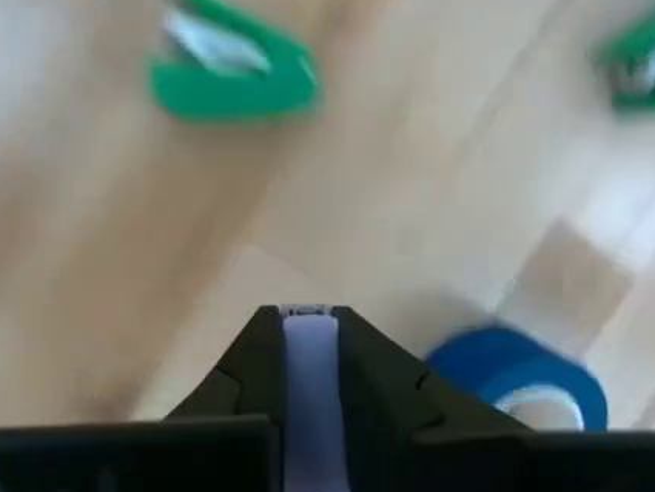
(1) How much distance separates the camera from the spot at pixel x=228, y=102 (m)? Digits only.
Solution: 0.110
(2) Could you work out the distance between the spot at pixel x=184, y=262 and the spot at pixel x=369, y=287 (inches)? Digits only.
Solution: 2.2
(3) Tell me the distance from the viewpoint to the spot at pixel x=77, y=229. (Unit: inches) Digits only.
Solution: 4.7
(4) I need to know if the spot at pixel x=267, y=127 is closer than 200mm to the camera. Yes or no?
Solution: yes
